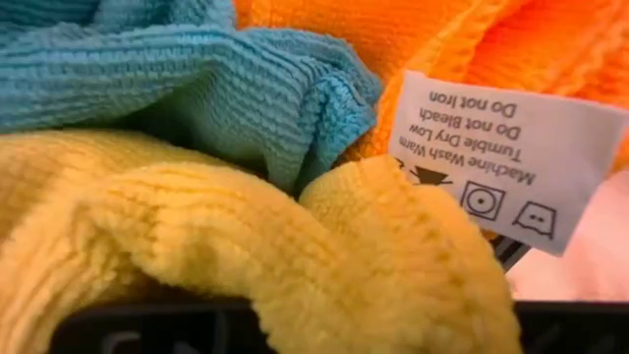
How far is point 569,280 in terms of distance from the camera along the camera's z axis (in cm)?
22.5

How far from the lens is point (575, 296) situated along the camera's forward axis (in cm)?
22.7

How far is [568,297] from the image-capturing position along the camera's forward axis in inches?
8.96

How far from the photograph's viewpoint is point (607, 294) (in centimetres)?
22.5

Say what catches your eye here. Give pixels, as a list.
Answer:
- yellow towel (246,236)
- teal towel (197,88)
- white care label (492,147)
